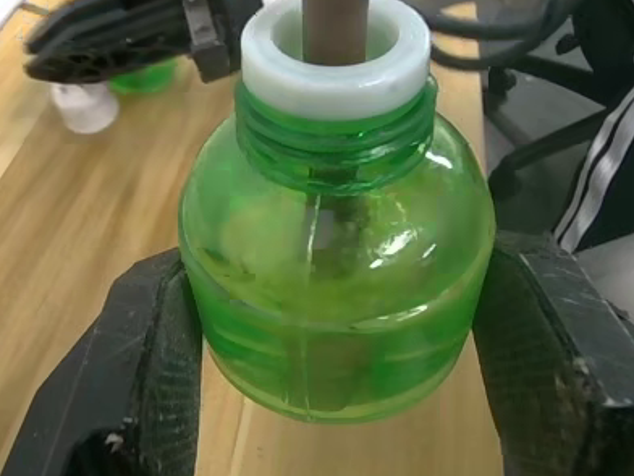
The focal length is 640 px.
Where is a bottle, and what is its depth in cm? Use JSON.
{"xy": [337, 209], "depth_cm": 7.2}
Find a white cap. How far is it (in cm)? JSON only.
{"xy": [89, 107], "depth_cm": 32.9}
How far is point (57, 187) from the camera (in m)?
0.33
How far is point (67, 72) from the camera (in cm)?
29.4
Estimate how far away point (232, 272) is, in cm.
7.8
